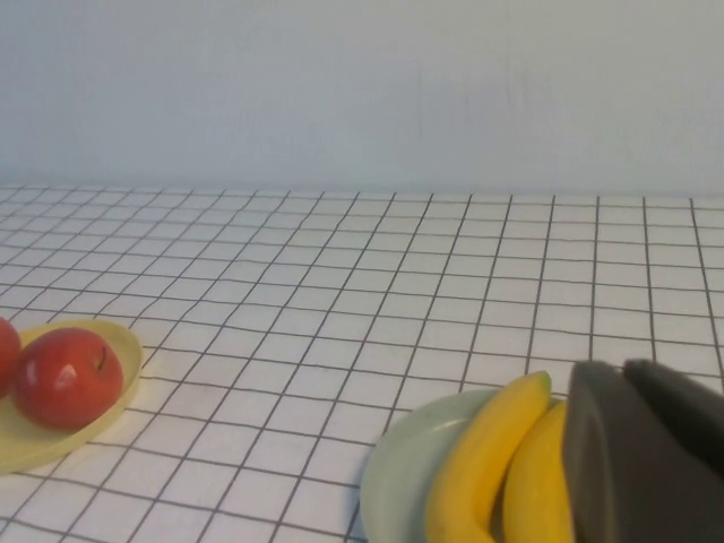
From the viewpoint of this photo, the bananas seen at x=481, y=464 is 43.0 centimetres away.
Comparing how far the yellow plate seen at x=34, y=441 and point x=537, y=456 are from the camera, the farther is the yellow plate seen at x=34, y=441.
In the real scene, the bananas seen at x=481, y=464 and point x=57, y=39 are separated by 75.0 centimetres, point to point.
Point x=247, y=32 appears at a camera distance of 78.0 centimetres.
